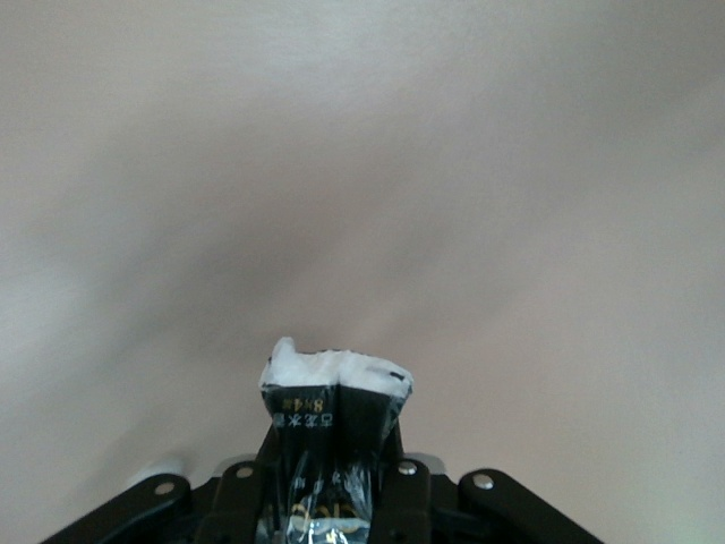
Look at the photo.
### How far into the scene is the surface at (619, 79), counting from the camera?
Around 0.197 metres

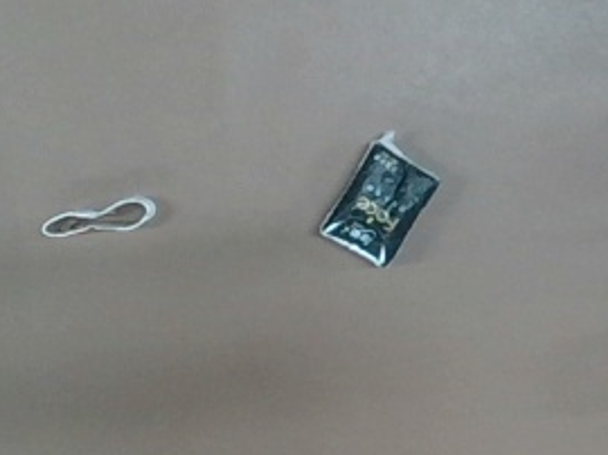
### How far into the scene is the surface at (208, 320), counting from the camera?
Around 0.646 metres

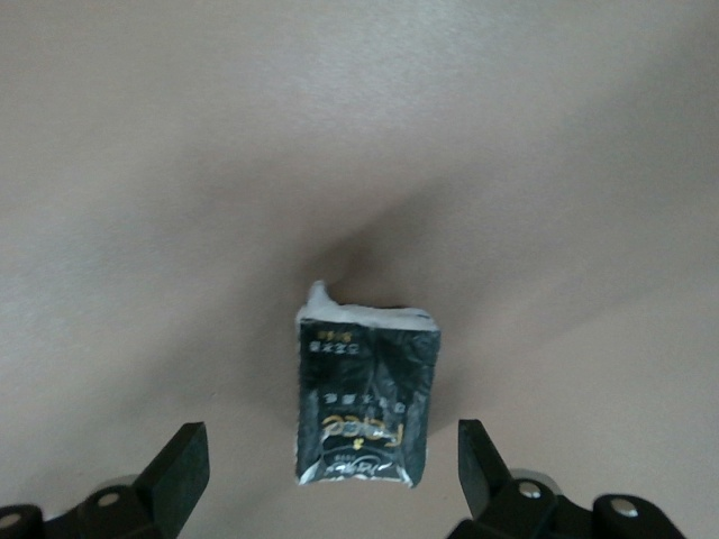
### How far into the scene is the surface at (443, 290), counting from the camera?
Around 0.185 metres

